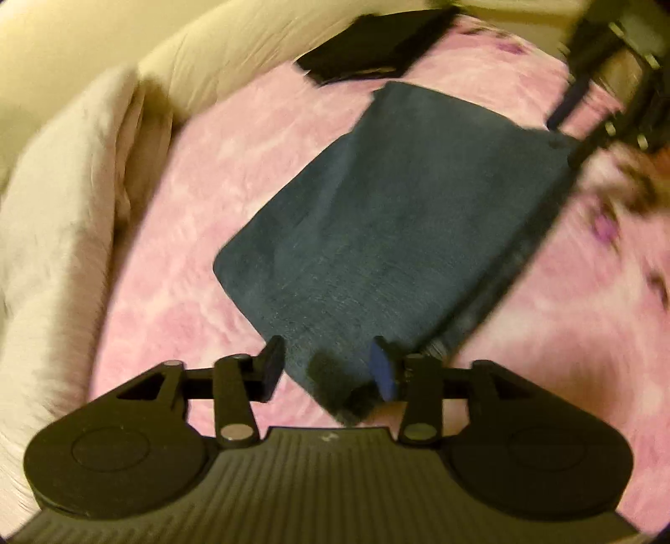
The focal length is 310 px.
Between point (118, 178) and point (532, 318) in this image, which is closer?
point (532, 318)

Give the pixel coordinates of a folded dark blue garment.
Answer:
(390,218)

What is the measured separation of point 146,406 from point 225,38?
2.970 feet

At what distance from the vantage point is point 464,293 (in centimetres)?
18.4

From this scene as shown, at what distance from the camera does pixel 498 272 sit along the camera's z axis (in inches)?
7.45

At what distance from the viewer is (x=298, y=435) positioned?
6.5cm

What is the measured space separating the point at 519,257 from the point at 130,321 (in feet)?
1.582

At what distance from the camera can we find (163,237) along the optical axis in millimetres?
464

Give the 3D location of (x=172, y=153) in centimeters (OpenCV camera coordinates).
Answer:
(-42.9, -32.6, 69.3)

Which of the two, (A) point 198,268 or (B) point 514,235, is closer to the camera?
(B) point 514,235

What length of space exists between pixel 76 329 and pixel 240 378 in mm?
462

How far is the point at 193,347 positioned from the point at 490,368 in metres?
0.296

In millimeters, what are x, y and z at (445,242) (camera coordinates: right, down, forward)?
(72, -22, 194)

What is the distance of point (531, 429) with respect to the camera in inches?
2.21

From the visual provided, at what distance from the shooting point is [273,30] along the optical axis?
0.621 m

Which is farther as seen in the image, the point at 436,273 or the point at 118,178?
the point at 118,178

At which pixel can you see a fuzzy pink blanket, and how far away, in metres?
(176, 260), 0.407 metres

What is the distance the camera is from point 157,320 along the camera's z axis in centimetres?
35.7

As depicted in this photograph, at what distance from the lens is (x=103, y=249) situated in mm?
443
